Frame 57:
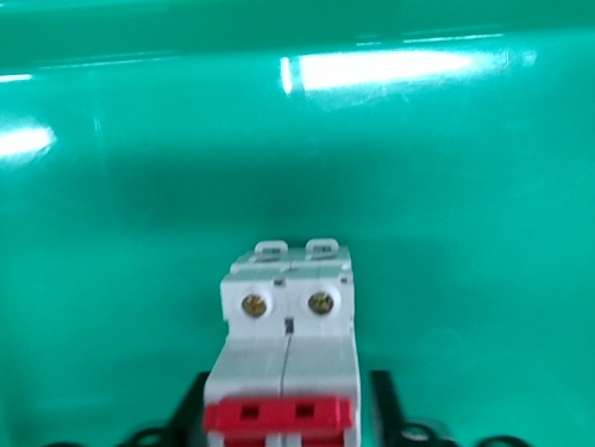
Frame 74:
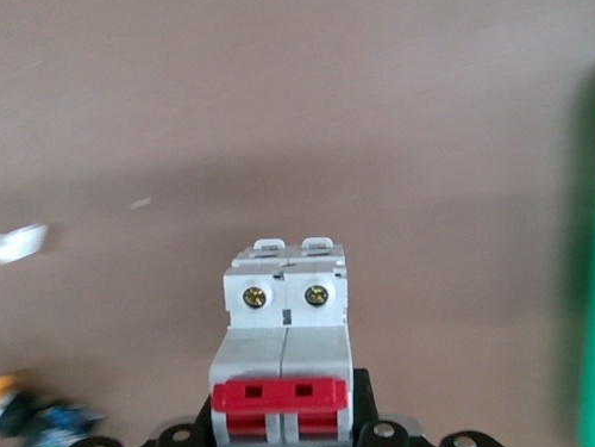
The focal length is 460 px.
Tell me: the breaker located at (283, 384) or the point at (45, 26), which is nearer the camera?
The breaker located at (283, 384).
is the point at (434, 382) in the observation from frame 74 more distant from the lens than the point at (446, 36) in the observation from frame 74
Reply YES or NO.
YES.
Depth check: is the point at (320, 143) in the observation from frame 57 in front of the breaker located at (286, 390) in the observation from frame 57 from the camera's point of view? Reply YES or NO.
NO.
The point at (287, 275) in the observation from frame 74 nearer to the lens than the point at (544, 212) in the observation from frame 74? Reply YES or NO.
YES.
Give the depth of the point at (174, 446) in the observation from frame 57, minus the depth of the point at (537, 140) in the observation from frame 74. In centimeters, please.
-14.1cm.
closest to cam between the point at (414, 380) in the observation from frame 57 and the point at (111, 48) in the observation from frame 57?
The point at (111, 48) in the observation from frame 57.
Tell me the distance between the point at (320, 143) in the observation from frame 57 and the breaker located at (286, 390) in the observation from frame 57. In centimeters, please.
8.2cm.
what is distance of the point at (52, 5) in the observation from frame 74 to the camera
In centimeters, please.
27.9cm.
